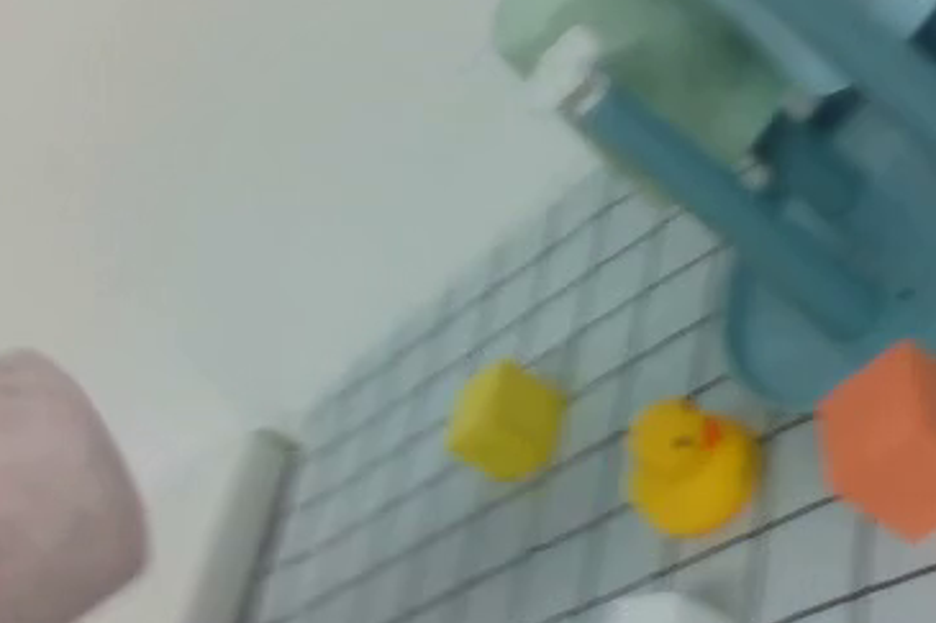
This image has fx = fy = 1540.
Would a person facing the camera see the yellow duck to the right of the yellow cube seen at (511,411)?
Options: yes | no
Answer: no
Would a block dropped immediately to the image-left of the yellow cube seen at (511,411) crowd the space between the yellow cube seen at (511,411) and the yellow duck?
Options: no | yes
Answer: no
